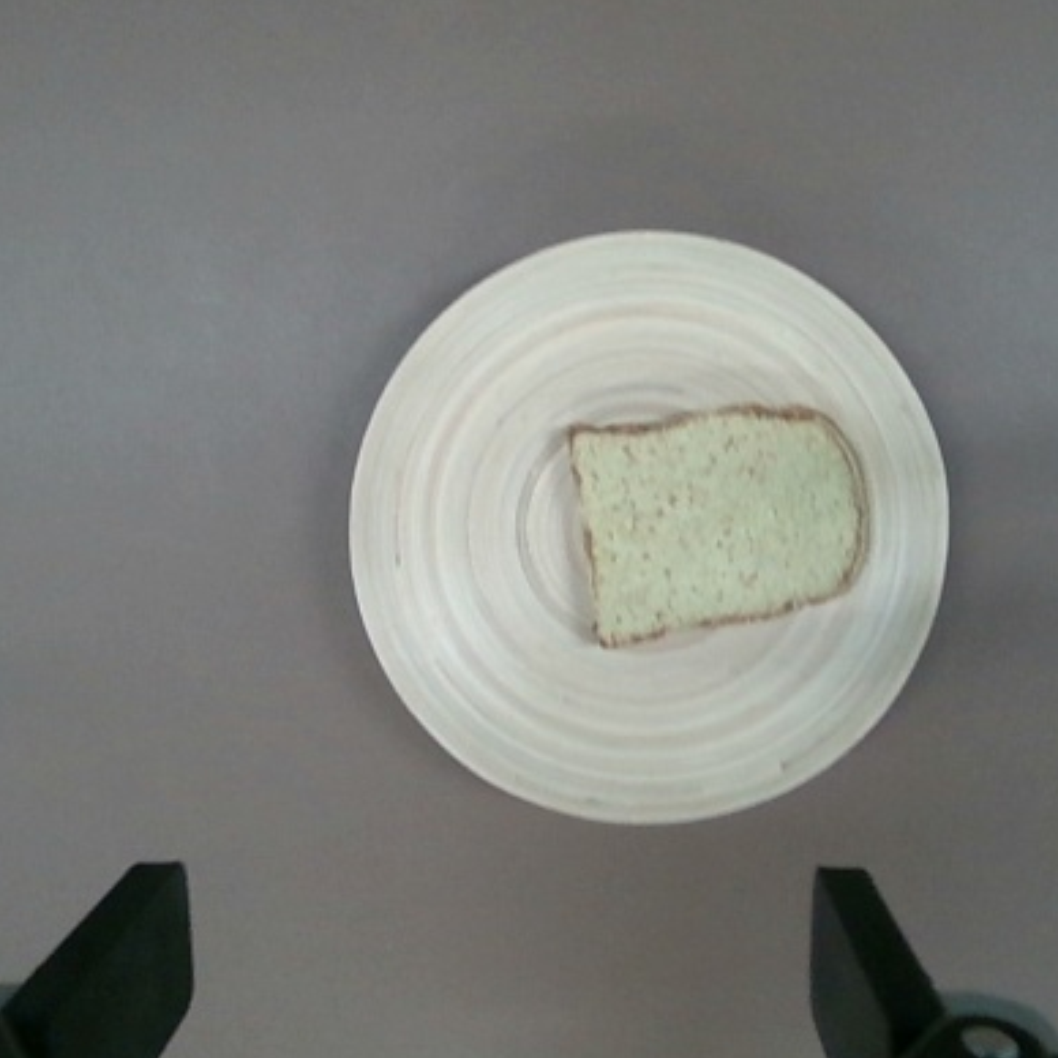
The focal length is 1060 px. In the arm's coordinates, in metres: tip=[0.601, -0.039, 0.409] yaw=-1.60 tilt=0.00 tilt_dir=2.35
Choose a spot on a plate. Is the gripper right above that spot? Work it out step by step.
Plate: pixel (623, 325)
Where the gripper would land: (551, 577)
Gap right in the image ≈ 0.040 m
Gap up in the image ≈ 0.130 m
Image right, in the arm's axes = (cos(yaw), sin(yaw)) = (cos(-1.60), sin(-1.60)) = (-0.029, -1.000)
Image up, in the arm's axes = (-sin(yaw), cos(yaw)) = (1.000, -0.029)
Move = gap right × image right + gap up × image up = 0.040 × (-0.029, -1.000) + 0.130 × (1.000, -0.029) = (0.129, -0.044) m
Target = tip + move = (0.601, -0.039) + (0.129, -0.044) = (0.730, -0.083) m
Distance to move = √(0.129² + (-0.044)²) = 0.136 m
Lined up (within 0.02 m)? 0.136 ≥ 0.02, so no
